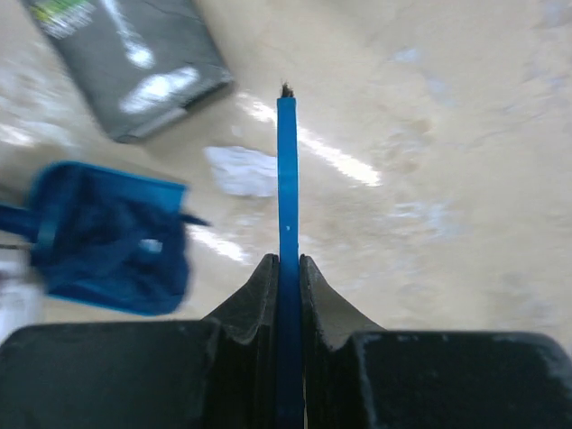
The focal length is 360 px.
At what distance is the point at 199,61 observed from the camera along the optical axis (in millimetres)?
246

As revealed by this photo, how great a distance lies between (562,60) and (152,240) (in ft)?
1.321

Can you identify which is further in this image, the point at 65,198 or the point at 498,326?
the point at 498,326

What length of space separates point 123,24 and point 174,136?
9.0cm

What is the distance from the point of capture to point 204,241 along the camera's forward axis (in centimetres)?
32.4

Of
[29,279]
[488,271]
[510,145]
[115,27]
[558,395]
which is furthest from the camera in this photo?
[488,271]

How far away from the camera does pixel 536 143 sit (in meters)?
0.329

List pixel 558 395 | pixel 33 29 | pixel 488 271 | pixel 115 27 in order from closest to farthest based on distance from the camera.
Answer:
1. pixel 558 395
2. pixel 115 27
3. pixel 33 29
4. pixel 488 271

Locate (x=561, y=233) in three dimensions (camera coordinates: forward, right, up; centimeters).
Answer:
(34.9, 27.9, -2.0)

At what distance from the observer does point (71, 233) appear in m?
0.298

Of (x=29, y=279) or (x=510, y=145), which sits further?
(x=510, y=145)

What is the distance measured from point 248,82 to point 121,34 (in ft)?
0.328

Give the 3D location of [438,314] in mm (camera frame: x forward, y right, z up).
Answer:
(356, 156, -103)

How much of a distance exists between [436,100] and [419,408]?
1.093 feet

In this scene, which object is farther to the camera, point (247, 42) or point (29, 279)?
point (247, 42)

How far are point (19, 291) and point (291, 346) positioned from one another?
0.486 ft

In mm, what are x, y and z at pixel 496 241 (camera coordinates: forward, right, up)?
(345, 209, -26)

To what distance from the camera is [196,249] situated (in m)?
0.325

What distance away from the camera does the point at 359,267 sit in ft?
1.115

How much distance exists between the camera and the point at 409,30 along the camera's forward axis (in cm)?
30.1

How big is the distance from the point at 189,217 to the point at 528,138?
0.323 m

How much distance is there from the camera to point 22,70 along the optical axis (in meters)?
0.286

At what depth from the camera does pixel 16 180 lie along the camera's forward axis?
0.991 feet
